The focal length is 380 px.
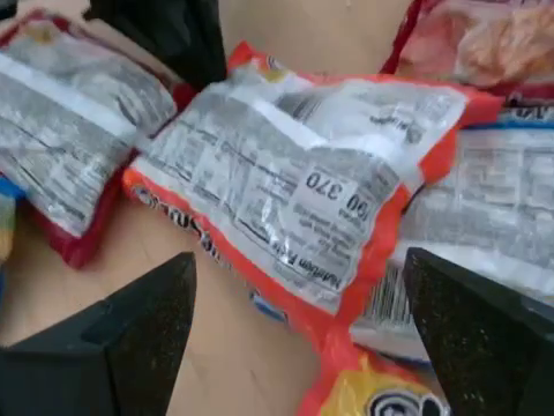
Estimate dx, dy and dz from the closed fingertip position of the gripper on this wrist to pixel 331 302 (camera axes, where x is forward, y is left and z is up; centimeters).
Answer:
(2.4, -1.2, -1.5)

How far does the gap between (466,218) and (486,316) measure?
0.070 metres

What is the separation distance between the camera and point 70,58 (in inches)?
7.71

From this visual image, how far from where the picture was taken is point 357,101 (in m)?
0.155

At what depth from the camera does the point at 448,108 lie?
0.467 ft

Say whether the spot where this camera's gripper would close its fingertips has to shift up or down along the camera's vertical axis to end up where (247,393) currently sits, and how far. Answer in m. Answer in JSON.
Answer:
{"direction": "down", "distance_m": 0.062}

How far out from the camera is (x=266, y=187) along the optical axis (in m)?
0.148

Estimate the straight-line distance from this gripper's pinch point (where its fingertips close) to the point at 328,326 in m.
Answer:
0.038

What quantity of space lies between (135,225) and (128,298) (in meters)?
0.134

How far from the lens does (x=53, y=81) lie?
0.632 ft

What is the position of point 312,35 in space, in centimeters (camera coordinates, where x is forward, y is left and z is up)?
(23.8, -2.2, 11.0)

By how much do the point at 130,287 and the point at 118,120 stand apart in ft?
0.444

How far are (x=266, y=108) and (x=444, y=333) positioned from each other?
11.9 centimetres

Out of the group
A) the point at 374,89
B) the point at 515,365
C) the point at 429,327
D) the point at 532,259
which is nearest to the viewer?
the point at 515,365

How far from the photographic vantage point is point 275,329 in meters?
0.172

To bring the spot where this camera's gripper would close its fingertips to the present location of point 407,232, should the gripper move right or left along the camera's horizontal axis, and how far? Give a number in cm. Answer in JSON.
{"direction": "right", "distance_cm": 4.0}

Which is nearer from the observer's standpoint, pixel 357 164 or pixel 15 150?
pixel 357 164

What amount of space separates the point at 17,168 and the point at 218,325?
0.418 feet

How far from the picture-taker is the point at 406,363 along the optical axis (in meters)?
0.140

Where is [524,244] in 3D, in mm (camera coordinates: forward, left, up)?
(132, -86, -13)

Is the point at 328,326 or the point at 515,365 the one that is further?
the point at 328,326

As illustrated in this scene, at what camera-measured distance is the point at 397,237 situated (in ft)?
0.452

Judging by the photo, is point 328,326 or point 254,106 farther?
point 254,106

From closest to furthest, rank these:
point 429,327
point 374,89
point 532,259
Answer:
point 429,327 → point 532,259 → point 374,89

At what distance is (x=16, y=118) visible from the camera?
18.8 centimetres

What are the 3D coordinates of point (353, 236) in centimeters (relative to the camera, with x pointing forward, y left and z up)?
(13.3, -2.7, -1.0)

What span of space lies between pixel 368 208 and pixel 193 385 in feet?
0.362
